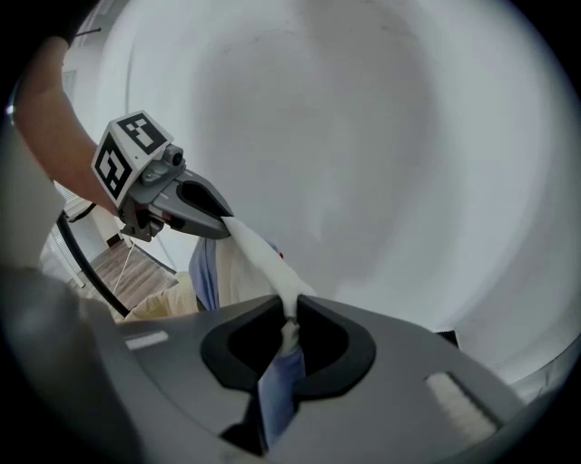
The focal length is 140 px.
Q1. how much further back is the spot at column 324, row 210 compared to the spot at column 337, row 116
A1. Approx. 8.8 centimeters

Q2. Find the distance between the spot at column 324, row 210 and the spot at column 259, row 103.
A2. Approx. 23.8 centimeters

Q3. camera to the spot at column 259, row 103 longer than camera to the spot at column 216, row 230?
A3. Yes

